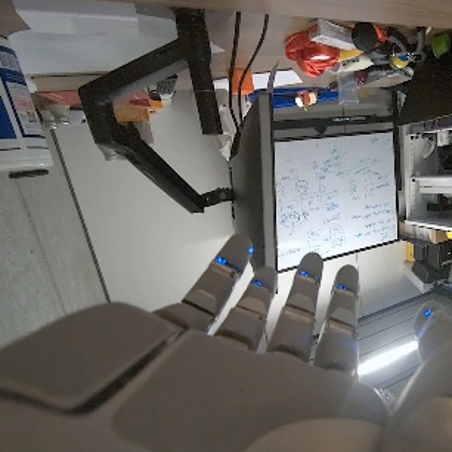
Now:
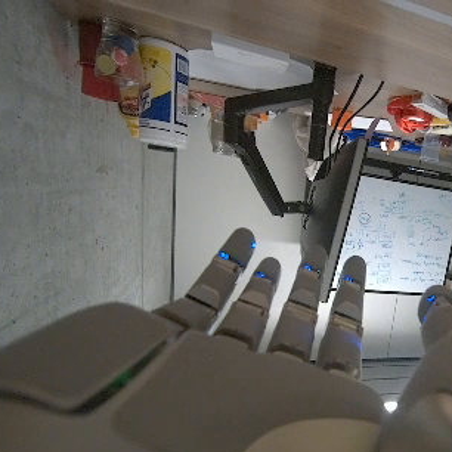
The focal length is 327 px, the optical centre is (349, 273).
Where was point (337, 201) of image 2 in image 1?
[255, 178]
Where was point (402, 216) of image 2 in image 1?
[339, 172]
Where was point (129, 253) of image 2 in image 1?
[41, 306]
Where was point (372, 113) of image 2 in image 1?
[270, 63]
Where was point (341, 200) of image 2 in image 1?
[260, 175]
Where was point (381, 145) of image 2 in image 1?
[297, 102]
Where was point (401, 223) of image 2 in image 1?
[340, 180]
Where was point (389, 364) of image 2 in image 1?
[363, 323]
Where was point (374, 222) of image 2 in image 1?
[313, 187]
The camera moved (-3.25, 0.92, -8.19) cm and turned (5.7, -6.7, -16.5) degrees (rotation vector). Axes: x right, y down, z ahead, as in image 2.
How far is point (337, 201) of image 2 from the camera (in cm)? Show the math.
In image 1: (255, 178)
Lens distortion: small, but non-square pixels can throw off triangulation
Depth by eye ≈ 78.8 cm
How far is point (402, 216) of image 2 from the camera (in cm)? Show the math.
In image 1: (339, 172)
Lens distortion: small, but non-square pixels can throw off triangulation
Depth by eye ≈ 241.0 cm
